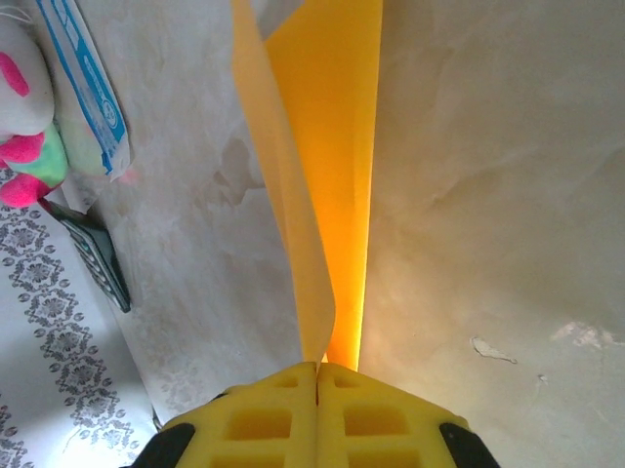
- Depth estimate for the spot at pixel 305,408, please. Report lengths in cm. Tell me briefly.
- The z-distance from the camera to the spot at pixel 305,408 is 6.9 cm.
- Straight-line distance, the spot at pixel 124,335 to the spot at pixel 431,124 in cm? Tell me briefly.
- Going straight from the spot at pixel 124,335 to the spot at pixel 431,124 covers 62.8 cm.
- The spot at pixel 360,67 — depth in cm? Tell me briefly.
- From the lens, the spot at pixel 360,67 is about 10.6 cm away.
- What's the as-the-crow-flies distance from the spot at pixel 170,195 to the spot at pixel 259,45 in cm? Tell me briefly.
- Between the spot at pixel 170,195 and the spot at pixel 259,45, the distance is 14.6 cm.
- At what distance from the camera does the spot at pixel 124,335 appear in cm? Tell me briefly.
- Looking through the camera, the spot at pixel 124,335 is about 60.2 cm away.
